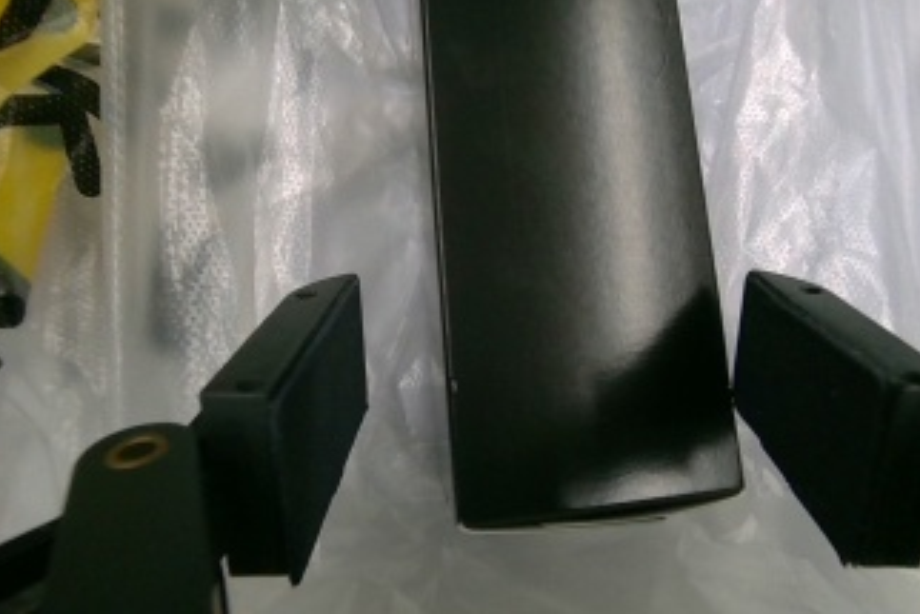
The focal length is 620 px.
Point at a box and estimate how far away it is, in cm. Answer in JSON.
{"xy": [567, 215], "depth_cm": 10.4}
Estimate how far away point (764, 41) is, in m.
0.163
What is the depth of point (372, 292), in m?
0.144
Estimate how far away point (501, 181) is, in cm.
10.3
